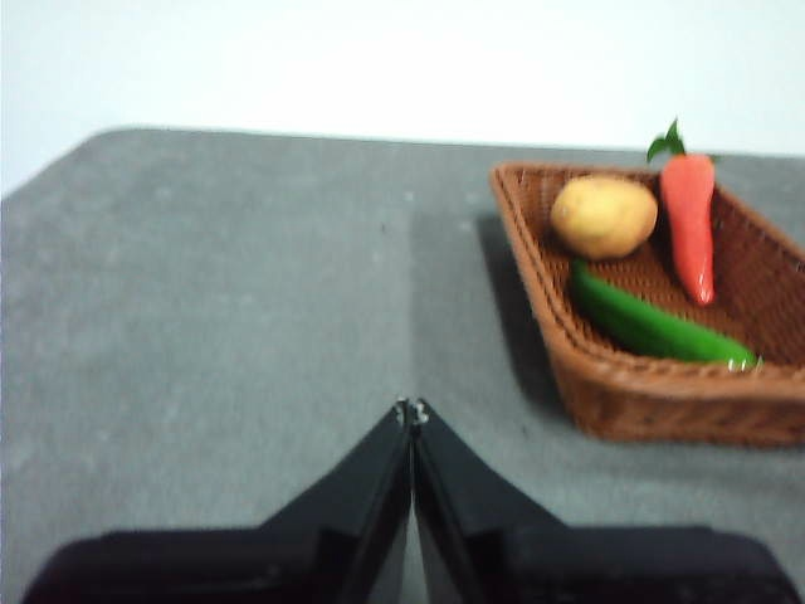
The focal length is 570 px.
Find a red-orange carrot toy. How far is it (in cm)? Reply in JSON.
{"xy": [691, 223], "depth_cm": 43.3}
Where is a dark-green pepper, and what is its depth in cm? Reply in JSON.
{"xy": [654, 325], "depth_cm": 33.4}
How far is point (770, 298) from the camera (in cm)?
37.9
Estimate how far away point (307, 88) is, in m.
0.71
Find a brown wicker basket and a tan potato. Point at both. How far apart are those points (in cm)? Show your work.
Brown wicker basket: pixel (635, 384), depth ≈ 24.8 cm
Tan potato: pixel (604, 214), depth ≈ 42.1 cm
Difference in the image plane ≈ 11.0 cm
Depth difference = 42.1 - 24.8 = 17.3 cm
Straight-line distance = √(difference in the image plane² + depth difference²) = √(11.0² + 17.3²) = 20.5 cm
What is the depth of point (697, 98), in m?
0.75
